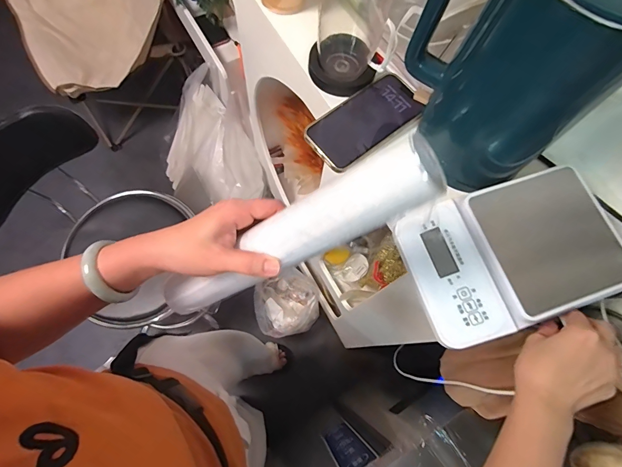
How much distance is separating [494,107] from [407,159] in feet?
0.705

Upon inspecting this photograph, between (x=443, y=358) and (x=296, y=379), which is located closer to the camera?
(x=443, y=358)

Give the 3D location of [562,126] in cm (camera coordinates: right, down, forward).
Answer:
(24.8, -10.6, 35.5)

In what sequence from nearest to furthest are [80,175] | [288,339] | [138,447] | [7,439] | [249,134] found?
[7,439] < [138,447] < [249,134] < [288,339] < [80,175]

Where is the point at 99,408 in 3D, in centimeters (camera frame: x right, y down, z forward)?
(-13.5, 11.1, 21.9)

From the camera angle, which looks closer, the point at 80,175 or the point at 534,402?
the point at 534,402

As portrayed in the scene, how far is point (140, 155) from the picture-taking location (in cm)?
169.5

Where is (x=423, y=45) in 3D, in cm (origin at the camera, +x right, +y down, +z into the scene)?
(12.1, -20.4, 38.5)

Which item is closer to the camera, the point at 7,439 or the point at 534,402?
the point at 7,439

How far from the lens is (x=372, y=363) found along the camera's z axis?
1.244 metres

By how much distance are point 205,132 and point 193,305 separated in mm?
1120

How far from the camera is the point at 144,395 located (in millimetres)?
268

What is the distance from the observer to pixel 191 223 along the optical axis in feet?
1.021

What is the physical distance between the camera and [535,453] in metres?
0.297

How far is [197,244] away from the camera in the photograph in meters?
0.300

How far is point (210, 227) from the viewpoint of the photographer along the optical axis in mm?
303

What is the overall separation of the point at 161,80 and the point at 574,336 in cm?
161.6

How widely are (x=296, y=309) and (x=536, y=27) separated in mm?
1222

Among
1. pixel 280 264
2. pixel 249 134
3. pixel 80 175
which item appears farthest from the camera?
pixel 80 175

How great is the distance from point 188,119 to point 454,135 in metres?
1.174

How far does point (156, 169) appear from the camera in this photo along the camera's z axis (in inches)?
68.18

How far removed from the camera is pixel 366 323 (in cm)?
134.8

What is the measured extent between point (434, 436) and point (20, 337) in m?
0.587
